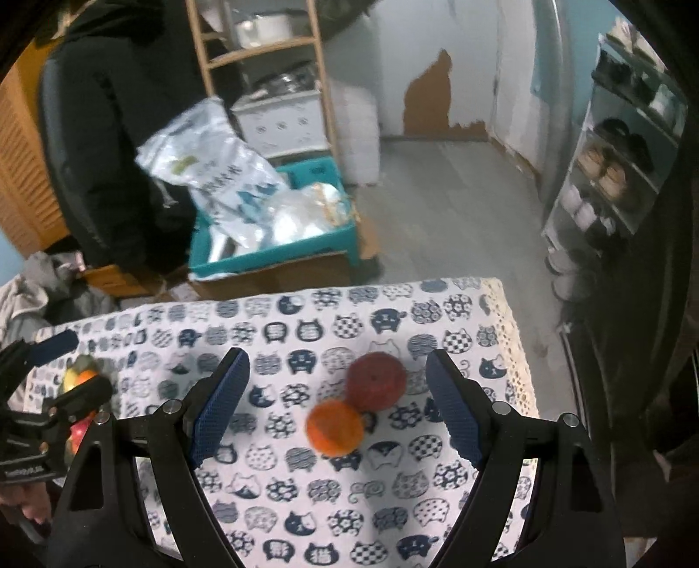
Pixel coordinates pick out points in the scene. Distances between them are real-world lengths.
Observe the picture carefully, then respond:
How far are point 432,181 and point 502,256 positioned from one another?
1.648 feet

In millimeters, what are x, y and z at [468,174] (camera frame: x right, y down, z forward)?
(651, -536, 1152)

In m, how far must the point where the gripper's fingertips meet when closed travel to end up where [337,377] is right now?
0.22

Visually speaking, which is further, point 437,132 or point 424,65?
point 437,132

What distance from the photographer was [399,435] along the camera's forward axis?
0.28 m

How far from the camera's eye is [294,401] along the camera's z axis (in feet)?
1.06

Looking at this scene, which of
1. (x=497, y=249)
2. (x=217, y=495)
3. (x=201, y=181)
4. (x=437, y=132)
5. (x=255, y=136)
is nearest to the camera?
(x=217, y=495)

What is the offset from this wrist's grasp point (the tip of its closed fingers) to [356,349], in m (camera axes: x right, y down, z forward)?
(0.023, 0.051, 0.221)

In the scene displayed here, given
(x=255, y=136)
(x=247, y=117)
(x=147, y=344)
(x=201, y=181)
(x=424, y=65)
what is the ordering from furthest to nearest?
(x=424, y=65)
(x=255, y=136)
(x=247, y=117)
(x=201, y=181)
(x=147, y=344)

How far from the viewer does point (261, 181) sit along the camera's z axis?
0.58 m

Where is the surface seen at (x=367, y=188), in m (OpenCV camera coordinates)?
(0.131, -0.416, 1.136)

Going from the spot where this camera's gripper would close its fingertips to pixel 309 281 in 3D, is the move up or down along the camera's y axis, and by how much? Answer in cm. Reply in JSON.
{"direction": "up", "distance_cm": 3.9}

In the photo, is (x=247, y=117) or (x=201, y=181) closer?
(x=201, y=181)

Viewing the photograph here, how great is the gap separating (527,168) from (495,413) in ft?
5.28

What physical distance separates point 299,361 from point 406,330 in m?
0.15

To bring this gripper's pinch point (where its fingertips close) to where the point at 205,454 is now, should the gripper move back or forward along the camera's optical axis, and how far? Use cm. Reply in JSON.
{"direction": "back", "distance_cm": 6.9}

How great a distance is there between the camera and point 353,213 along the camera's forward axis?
1.669ft

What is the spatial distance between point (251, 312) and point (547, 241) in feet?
3.67

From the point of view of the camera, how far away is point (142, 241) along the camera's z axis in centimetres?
57.2

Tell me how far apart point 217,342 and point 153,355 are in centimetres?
12.3

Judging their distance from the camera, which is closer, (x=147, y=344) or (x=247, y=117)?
(x=147, y=344)

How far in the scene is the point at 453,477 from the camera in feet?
0.75

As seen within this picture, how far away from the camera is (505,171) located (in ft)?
3.80

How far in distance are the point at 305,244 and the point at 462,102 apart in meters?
1.41

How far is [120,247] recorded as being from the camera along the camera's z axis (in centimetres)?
52.3

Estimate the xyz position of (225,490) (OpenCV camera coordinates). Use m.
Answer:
(-0.146, 0.268, 0.250)

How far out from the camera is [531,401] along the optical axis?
246 mm
